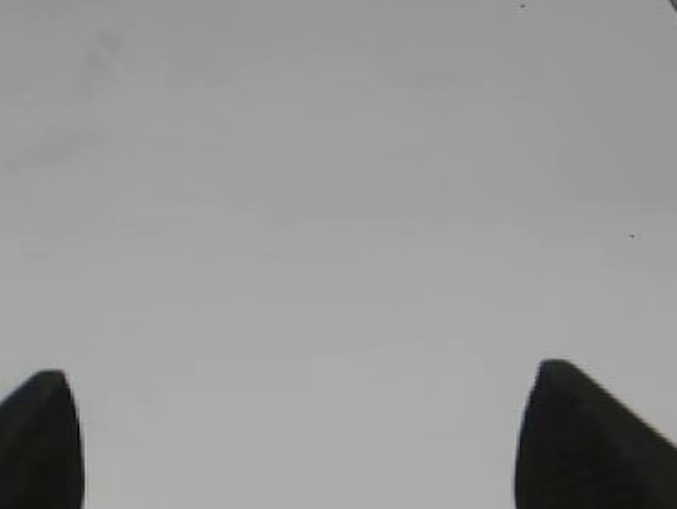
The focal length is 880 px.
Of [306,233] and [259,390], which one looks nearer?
[259,390]

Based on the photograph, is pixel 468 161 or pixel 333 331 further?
pixel 468 161

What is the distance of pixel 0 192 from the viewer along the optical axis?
42.7 cm

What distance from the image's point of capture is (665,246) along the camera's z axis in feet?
1.380

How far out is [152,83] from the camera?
18.71 inches

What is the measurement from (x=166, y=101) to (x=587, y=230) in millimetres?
224

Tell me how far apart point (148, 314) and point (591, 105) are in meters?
0.256

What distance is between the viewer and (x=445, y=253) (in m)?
0.414

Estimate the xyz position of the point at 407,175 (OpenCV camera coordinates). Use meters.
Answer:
(0.034, -0.039, 0.442)

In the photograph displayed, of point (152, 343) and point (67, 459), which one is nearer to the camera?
point (67, 459)

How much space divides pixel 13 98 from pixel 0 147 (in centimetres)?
3.5

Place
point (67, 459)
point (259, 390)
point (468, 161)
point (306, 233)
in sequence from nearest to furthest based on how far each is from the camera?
point (67, 459)
point (259, 390)
point (306, 233)
point (468, 161)

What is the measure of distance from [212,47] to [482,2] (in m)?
0.161

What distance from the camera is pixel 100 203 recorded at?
42.5cm

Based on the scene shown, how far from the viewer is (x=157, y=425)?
0.358 m

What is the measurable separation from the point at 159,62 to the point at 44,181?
3.89 inches

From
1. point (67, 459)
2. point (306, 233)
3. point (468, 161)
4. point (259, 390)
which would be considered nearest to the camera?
point (67, 459)

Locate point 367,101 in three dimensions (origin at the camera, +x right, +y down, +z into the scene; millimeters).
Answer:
(15, -81, 472)

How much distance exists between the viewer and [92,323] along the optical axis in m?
0.385

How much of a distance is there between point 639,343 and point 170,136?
24.7 cm

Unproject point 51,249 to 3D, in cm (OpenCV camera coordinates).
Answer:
(-13.3, -0.2, 40.8)

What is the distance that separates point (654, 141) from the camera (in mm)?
461

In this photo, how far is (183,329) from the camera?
38.5 cm
